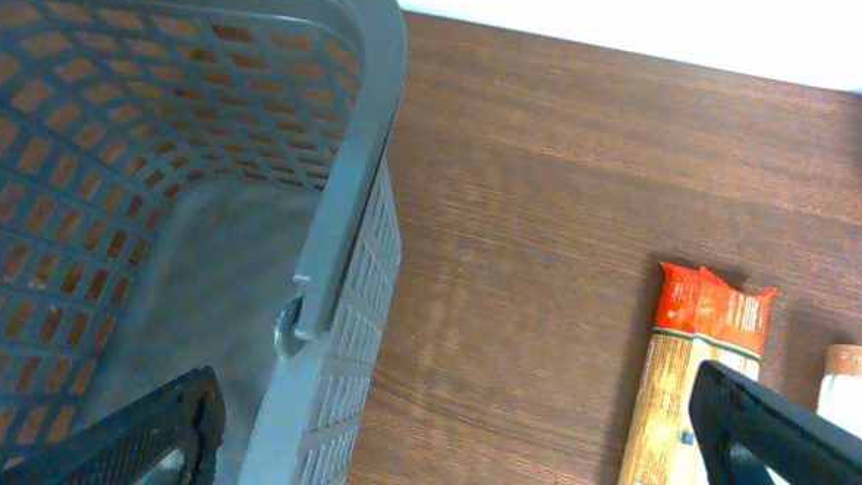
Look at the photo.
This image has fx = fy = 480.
[INFO] forward distance from the gripper tips along the approach axis to the grey basket @ column 197, row 75: 0.25 m
[INFO] side shift to align with the grey basket @ column 197, row 75: left 0.17 m
